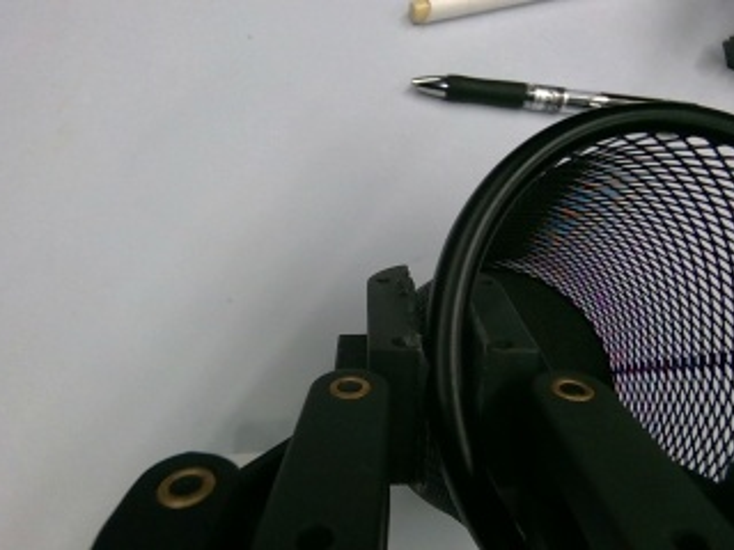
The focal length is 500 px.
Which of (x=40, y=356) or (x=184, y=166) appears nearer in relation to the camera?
(x=40, y=356)

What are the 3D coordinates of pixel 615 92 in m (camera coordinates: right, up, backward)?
(0.128, 0.093, -0.249)

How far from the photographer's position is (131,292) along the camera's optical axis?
205 millimetres

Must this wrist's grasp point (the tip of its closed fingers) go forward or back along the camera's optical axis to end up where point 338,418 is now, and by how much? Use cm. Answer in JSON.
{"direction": "back", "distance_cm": 4.6}

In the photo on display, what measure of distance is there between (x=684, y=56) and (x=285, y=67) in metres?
0.212

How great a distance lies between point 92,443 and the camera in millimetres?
184

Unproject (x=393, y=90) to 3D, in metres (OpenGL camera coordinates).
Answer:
(0.013, 0.091, -0.245)

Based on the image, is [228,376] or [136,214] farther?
[136,214]

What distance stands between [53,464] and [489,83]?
0.240m

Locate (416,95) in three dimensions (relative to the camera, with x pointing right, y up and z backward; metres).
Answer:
(0.024, 0.089, -0.244)

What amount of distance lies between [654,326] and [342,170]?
14.2cm

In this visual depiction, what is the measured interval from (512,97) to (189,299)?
173mm

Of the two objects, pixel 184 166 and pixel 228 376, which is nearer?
pixel 228 376

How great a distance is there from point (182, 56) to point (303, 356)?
16.3 centimetres

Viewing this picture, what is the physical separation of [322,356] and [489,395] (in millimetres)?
124

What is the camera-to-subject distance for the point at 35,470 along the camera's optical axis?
18.1 cm

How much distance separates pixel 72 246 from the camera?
0.211 m

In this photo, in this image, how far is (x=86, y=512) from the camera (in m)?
0.176

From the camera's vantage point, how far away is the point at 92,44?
0.249 metres

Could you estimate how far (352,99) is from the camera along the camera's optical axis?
241 millimetres

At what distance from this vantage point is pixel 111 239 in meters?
0.213

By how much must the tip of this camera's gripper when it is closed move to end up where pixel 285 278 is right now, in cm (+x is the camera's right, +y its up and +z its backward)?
(-4.8, 0.6, -9.6)

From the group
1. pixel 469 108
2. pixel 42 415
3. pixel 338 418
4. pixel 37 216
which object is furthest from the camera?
pixel 469 108

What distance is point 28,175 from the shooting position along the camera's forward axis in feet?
0.729

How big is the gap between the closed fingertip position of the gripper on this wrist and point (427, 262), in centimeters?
10.2

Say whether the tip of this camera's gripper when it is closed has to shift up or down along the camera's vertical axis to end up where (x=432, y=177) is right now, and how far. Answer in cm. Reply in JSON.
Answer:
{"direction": "up", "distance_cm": 5.2}

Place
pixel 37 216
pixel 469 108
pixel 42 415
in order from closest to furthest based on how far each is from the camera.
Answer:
1. pixel 42 415
2. pixel 37 216
3. pixel 469 108
